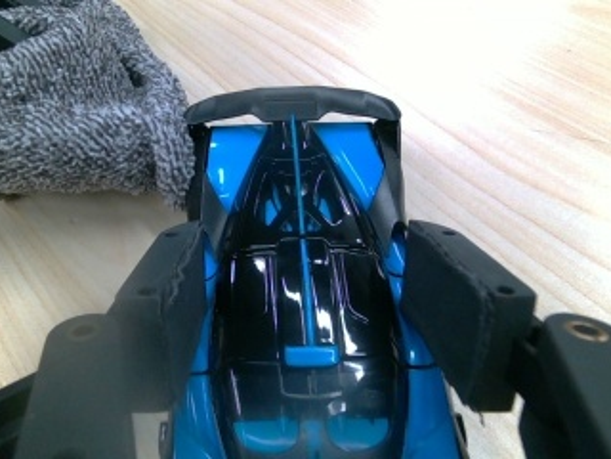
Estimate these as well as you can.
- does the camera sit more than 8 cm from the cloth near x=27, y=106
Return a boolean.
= True
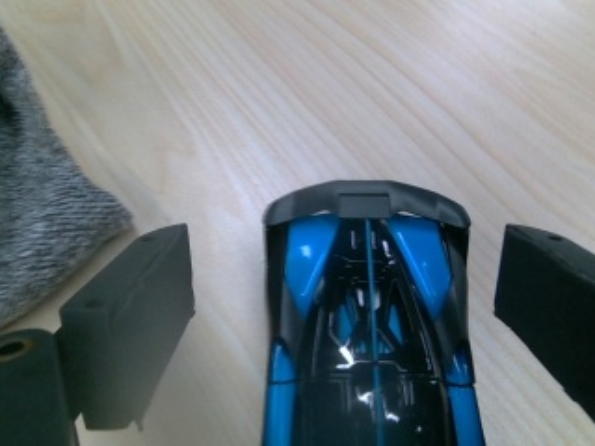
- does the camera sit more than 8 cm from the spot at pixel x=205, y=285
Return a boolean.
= True
